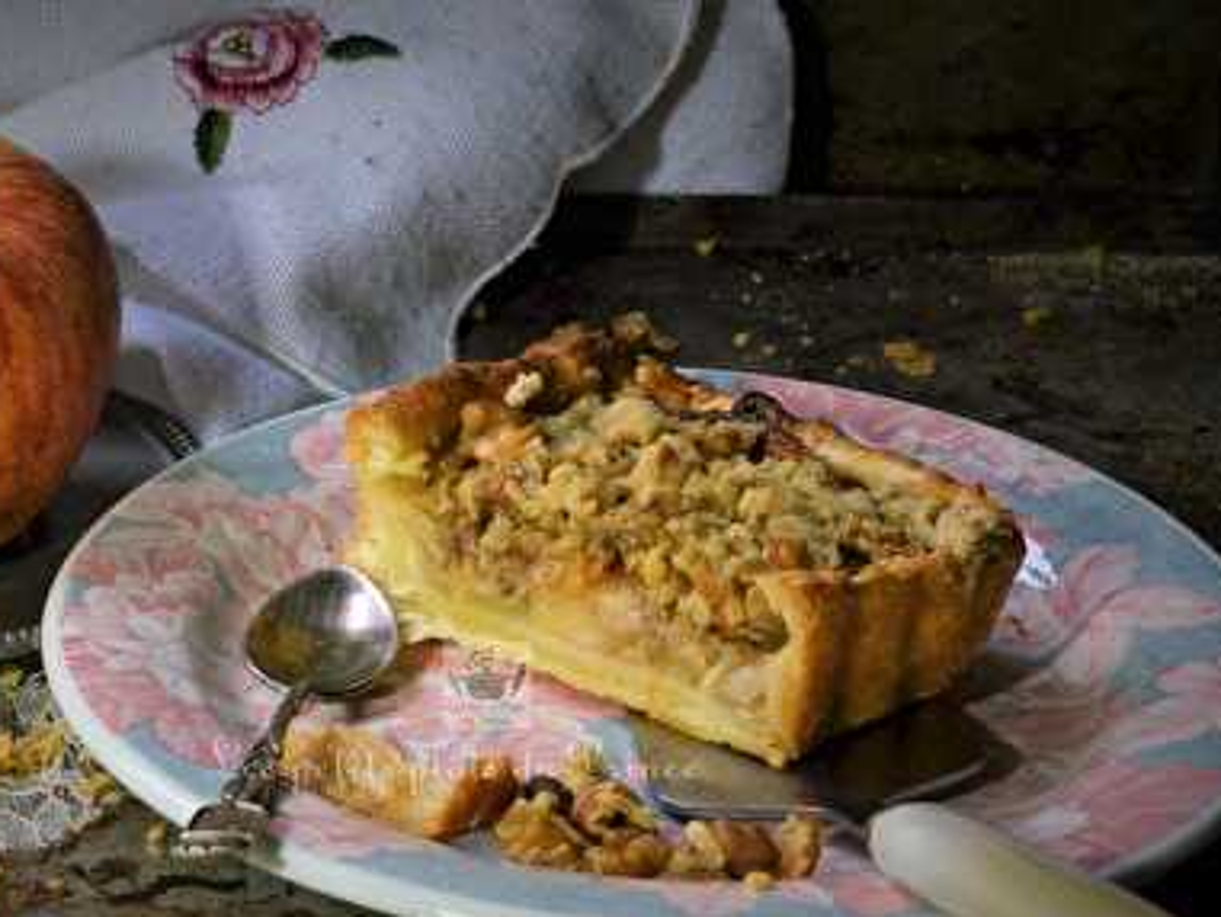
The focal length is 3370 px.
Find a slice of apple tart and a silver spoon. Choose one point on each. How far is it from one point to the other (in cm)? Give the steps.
Slice of apple tart: pixel (674, 540), depth ≈ 53.8 cm
Silver spoon: pixel (306, 662), depth ≈ 55.2 cm
Gap across the image ≈ 6.3 cm
Depth gap = 55.2 − 53.8 = 1.4 cm
Straight-line distance = √(gap across the image² + depth gap²) = √(6.3² + 1.4²) = 6.5 cm
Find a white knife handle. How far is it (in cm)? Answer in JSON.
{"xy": [1043, 912], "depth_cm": 44.8}
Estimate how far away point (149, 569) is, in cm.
56.5
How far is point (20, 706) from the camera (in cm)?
55.4
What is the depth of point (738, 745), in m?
0.53
